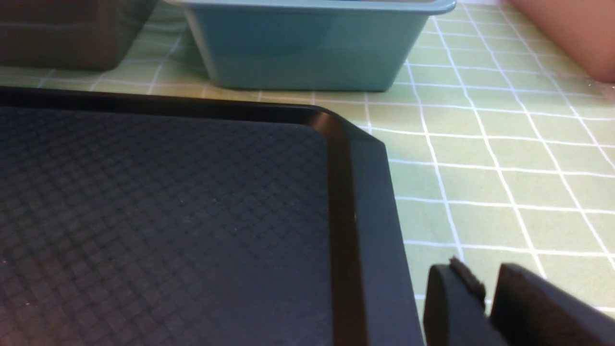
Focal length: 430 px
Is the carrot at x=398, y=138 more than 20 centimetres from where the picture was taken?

not found

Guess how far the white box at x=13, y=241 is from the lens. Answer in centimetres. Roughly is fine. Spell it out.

not in frame

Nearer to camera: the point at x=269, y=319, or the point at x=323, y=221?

the point at x=269, y=319

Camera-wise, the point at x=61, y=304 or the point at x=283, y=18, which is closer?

the point at x=61, y=304

